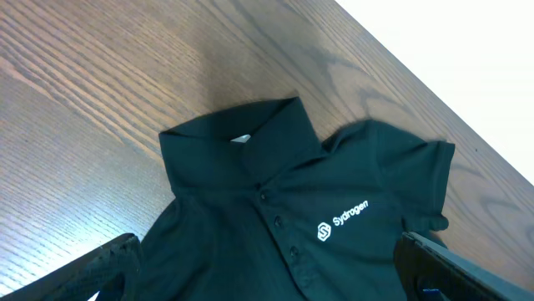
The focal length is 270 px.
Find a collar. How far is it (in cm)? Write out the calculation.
Position in the image: (210, 161)
Endpoints: (166, 168), (312, 127)
Apparent span = sqrt((312 - 166)^2 + (168 - 127)^2) = 152 px
Physical span: about 19.5 cm
Distance = focal length * physical span / apparent span = 270 * 19.5 / 152 = 34.6 cm
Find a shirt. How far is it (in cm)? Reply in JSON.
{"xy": [286, 218], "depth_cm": 35.1}
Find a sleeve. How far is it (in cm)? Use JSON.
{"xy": [414, 159], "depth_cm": 43.1}
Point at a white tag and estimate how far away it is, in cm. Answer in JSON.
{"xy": [242, 139], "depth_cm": 34.9}
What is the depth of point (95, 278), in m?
0.07
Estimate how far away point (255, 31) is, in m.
0.37
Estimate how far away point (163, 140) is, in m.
0.31
